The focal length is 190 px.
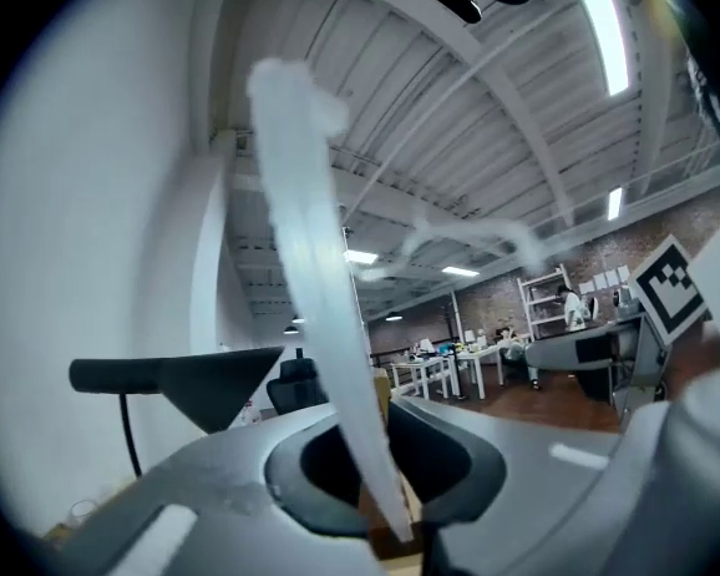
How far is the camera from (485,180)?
1.978 m

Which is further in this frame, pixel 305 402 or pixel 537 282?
pixel 537 282

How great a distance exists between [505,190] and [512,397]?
119.10 inches

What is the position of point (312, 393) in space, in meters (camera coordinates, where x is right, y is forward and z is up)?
(-0.375, 1.299, -0.796)

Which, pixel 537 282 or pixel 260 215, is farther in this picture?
pixel 537 282

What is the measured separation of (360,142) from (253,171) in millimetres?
995

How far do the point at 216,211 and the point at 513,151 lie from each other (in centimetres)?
292.7

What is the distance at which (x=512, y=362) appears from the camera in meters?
2.581

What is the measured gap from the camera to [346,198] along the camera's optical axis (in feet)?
5.903

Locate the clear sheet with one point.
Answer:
[300,226]

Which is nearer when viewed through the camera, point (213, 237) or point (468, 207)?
point (213, 237)

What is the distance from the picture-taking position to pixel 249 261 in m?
3.002

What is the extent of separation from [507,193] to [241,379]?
3348 mm

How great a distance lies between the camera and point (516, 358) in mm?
2481

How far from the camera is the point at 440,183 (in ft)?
6.857

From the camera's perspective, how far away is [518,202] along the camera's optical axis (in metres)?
2.308

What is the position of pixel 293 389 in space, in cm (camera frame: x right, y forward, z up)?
(-49.8, 124.2, -73.7)

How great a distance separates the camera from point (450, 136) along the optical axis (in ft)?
4.825
